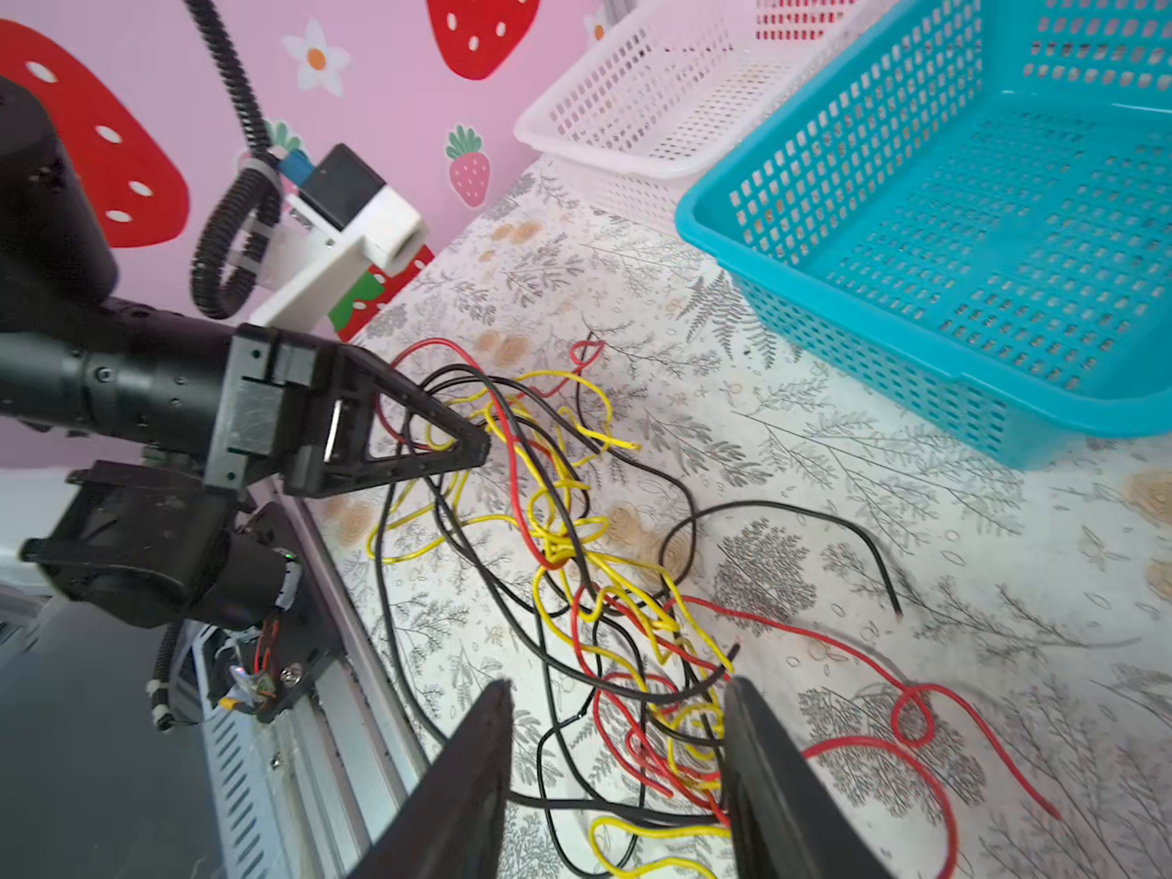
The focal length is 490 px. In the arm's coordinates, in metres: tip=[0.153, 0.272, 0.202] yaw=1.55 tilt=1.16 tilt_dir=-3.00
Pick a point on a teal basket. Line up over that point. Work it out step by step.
Teal basket: at (1024, 212)
Where the gripper would land: (757, 785)
Gap right in the picture ≈ 0.243 m
Gap up in the picture ≈ 0.301 m
Picture right, in the arm's axes = (cos(yaw), sin(yaw)) = (cos(1.55), sin(1.55)) = (0.021, 1.000)
Picture up, in the arm's axes = (-sin(yaw), cos(yaw)) = (-1.000, 0.021)
Move = gap right × picture right + gap up × picture up = 0.243 × (0.021, 1.000) + 0.301 × (-1.000, 0.021) = (-0.296, 0.249) m
Target = tip + move = (0.153, 0.272) + (-0.296, 0.249) = (-0.143, 0.521) m
Distance to move = √((-0.296)² + 0.249²) = 0.387 m
Lined up already (within 0.02 m)? 0.387 ≥ 0.02, so no
